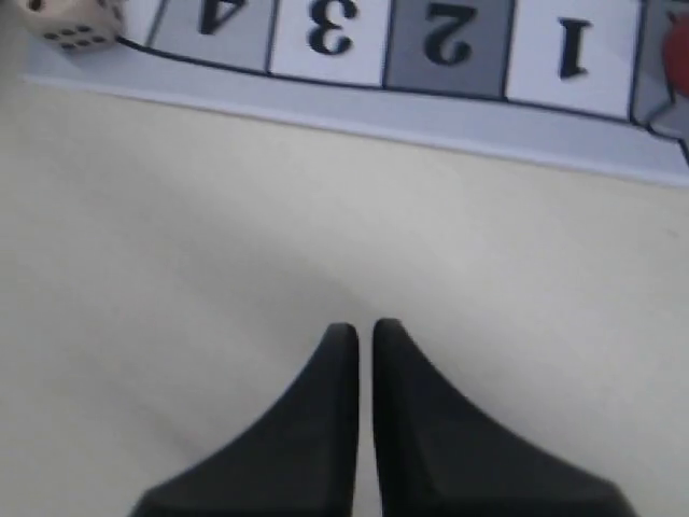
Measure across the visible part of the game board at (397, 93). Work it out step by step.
Actual span ≈ 21.9 cm
Edge pixels: (111, 93), (677, 93)
Apparent span = 677 - 111 = 566 px
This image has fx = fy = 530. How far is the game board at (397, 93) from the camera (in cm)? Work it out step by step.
Depth = focal length × actual span / apparent span = 530 × 21.9 / 566 = 20.5 cm
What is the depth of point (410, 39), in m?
0.208
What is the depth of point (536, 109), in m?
0.204
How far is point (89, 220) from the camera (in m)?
0.214
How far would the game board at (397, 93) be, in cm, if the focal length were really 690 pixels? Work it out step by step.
Depth = focal length × actual span / apparent span = 690 × 21.9 / 566 = 26.7 cm
